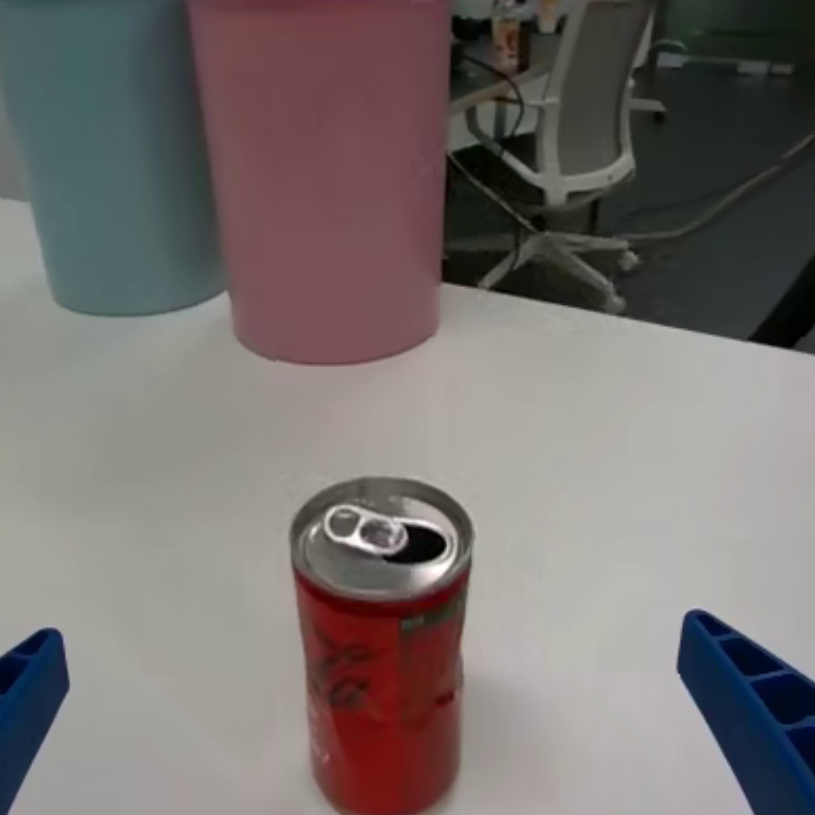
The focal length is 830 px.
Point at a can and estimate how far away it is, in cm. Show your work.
Position in the image: (382, 594)
Edge pixels: (304, 649), (460, 649)
Size in the image = 460 - 304 = 156 px
True size ~ 4.4 cm
Distance = focal length * true size / size in the image = 830 * 4.4 / 156 = 23.4 cm
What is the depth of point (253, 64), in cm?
44.8
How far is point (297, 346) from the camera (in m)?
0.536
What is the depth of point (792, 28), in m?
5.882
